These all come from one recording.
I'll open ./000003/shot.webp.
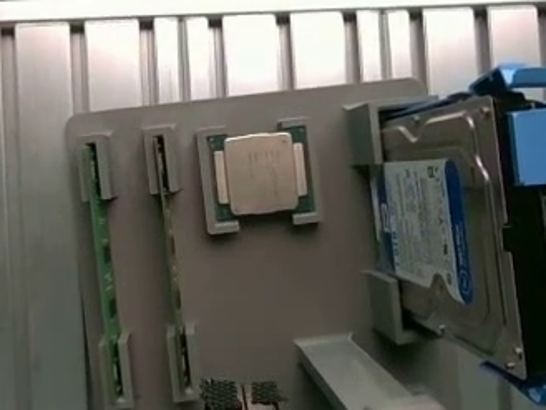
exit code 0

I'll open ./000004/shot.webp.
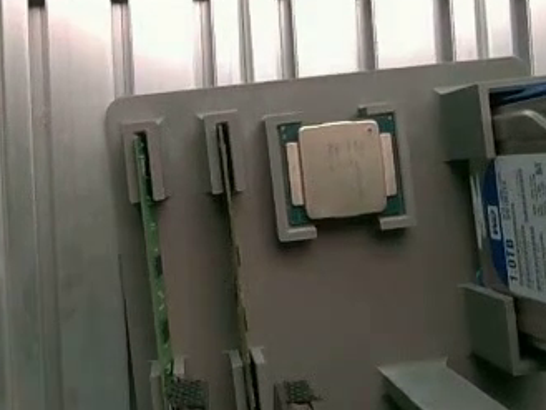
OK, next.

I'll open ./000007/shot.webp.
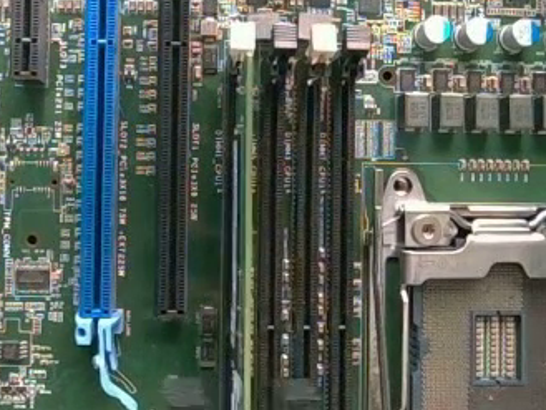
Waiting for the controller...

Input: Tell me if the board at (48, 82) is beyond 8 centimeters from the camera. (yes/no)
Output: yes
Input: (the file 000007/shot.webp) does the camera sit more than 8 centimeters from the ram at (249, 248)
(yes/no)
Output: yes
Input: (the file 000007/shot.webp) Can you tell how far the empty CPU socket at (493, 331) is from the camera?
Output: approx. 20.2 centimeters
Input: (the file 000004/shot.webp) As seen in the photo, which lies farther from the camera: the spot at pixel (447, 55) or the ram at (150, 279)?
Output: the spot at pixel (447, 55)
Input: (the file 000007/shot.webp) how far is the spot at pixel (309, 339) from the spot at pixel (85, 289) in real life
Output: approx. 6.5 centimeters
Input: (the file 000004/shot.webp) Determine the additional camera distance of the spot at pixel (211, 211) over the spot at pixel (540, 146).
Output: approx. 5.0 centimeters
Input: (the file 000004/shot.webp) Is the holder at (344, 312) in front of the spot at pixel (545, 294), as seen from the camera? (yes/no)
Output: no
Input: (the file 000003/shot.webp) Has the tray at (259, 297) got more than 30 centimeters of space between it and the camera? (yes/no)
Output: yes
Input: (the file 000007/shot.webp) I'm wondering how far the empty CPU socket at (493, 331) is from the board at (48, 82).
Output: approx. 14.9 centimeters
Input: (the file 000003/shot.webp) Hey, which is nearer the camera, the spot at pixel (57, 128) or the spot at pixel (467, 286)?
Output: the spot at pixel (467, 286)
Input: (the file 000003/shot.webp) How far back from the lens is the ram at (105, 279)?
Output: approx. 34.5 centimeters
